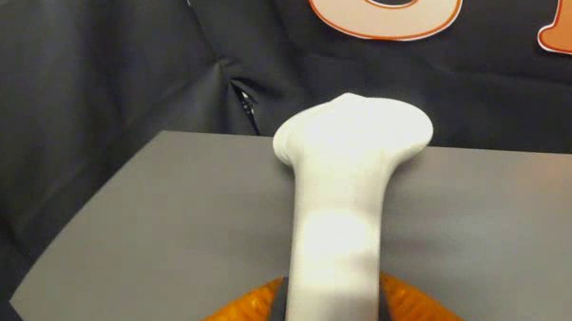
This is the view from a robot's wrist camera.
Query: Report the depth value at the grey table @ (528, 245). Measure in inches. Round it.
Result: 5 inches.
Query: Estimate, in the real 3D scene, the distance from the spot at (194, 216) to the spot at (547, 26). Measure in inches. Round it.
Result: 24 inches.
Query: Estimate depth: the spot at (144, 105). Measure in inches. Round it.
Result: 24 inches.
